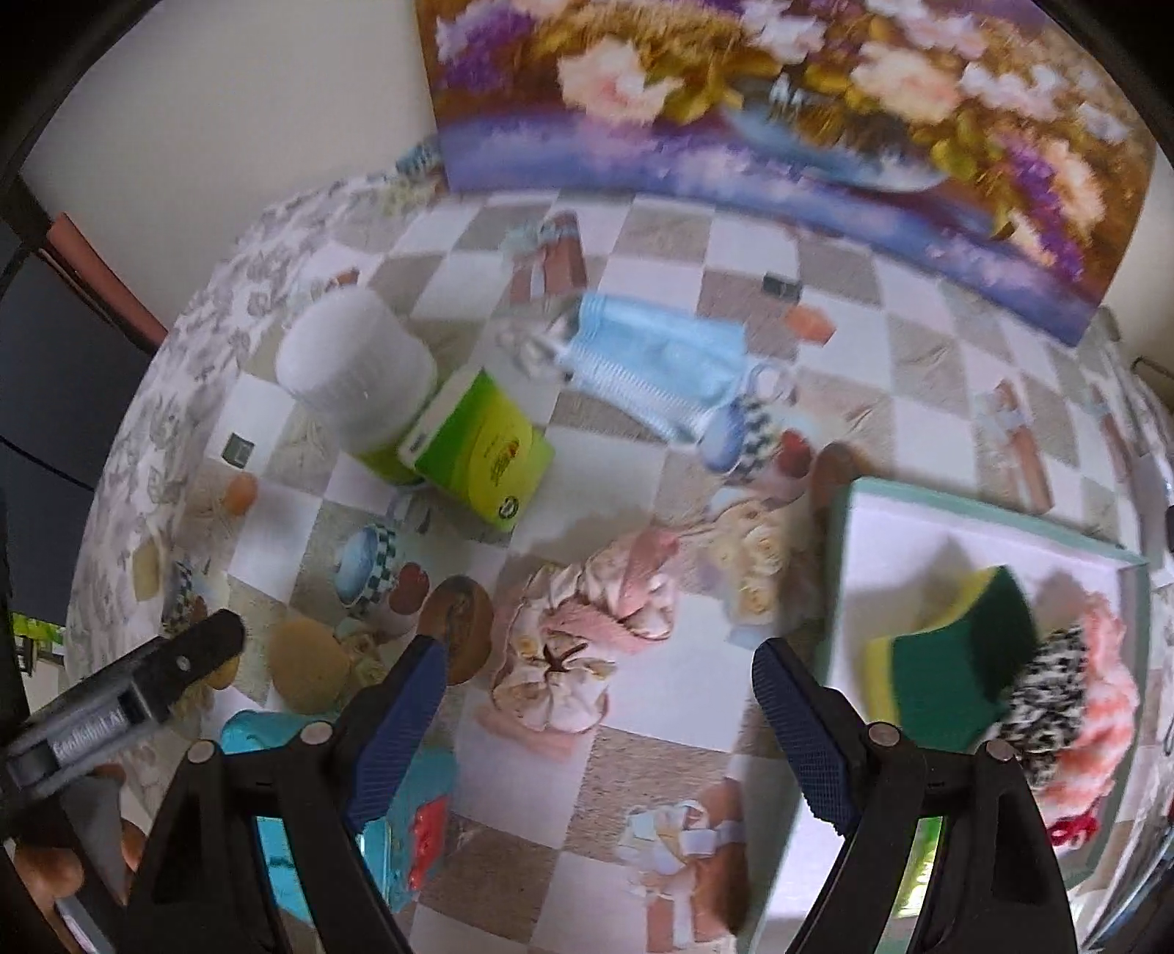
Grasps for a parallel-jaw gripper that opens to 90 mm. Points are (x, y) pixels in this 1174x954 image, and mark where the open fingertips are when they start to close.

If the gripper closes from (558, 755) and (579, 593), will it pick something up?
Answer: No

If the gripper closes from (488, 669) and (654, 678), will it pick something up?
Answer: Yes

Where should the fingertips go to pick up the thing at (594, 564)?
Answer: [[496, 604], [694, 641]]

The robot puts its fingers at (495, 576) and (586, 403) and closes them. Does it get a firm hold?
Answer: No

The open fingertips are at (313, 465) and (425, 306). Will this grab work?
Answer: Yes

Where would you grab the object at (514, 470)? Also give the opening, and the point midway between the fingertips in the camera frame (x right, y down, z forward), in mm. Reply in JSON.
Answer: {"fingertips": [[322, 469], [441, 313]], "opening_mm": 81, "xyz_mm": [-86, -52, 161]}

